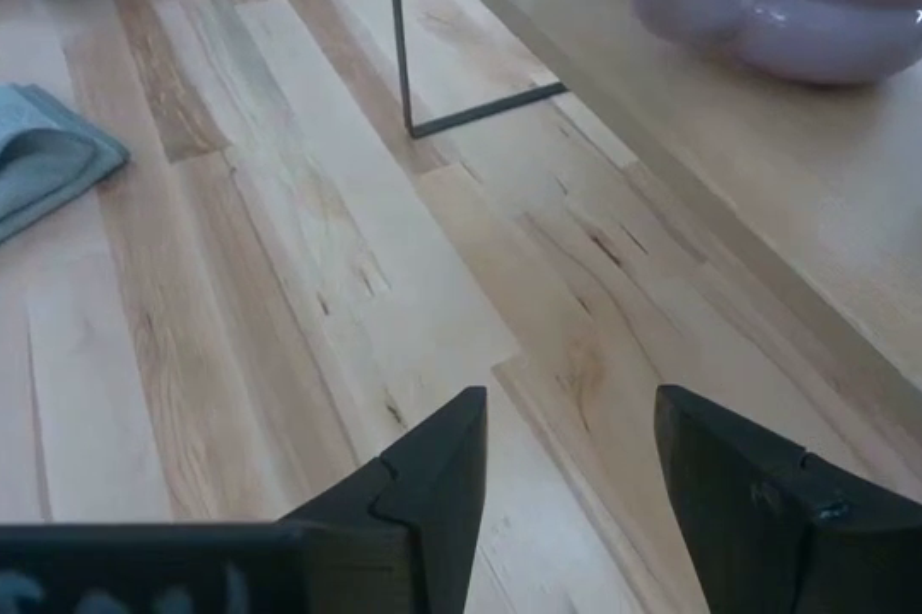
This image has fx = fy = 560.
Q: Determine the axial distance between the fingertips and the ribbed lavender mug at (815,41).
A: 9.2 centimeters.
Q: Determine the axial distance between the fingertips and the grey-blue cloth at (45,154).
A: 24.1 centimeters.
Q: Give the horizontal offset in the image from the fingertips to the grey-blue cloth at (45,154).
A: 29.1 centimeters left.
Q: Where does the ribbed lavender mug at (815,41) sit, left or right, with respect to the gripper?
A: Right.
